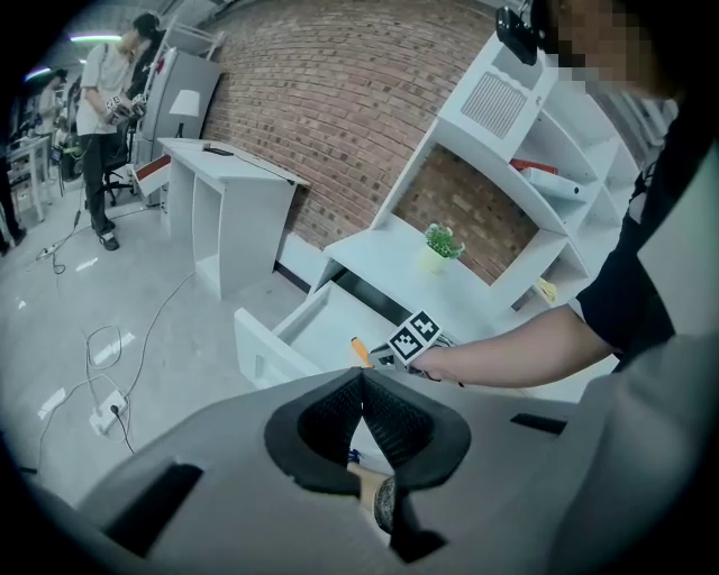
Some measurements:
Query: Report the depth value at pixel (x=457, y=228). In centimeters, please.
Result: Approximately 82.9 cm
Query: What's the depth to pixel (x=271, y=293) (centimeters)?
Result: Approximately 113.8 cm
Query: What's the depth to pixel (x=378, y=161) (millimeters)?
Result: Approximately 811 mm
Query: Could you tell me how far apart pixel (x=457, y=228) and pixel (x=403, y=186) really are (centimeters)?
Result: Approximately 38.1 cm
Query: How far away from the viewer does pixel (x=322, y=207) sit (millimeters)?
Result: Approximately 1027 mm
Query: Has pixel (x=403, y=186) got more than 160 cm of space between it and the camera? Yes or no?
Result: No
